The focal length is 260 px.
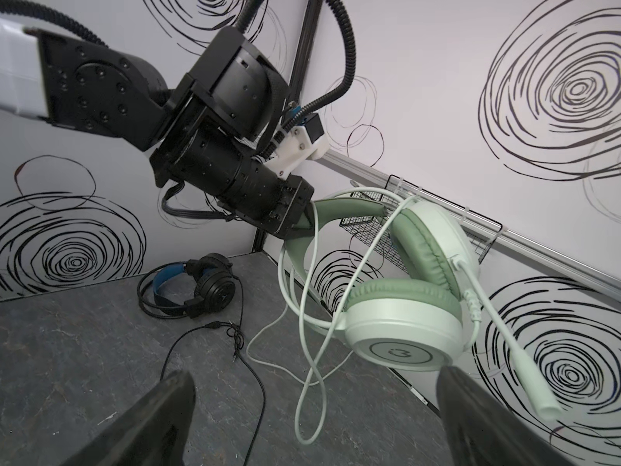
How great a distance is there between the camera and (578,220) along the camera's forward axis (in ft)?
1.501

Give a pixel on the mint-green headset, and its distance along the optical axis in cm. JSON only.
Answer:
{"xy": [405, 322], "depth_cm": 19.2}

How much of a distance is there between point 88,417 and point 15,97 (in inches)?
17.77

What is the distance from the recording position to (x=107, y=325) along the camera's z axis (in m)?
0.548

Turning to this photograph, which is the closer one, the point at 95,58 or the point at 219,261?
the point at 95,58

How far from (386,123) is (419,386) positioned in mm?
653

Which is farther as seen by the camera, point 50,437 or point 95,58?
point 50,437

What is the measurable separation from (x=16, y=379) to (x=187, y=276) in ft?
1.202

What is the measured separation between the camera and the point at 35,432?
37.6 centimetres

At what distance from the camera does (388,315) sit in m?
0.198

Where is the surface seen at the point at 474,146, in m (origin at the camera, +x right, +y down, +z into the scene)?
(0.355, -0.174, 0.553)

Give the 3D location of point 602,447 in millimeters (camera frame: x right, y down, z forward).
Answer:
(532, 365, 465)

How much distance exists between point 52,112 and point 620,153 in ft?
2.385

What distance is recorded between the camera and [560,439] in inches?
19.81

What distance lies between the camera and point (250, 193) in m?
0.268

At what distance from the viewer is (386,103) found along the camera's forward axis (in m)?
0.679

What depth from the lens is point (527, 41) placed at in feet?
1.574

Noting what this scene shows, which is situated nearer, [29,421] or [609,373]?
[29,421]
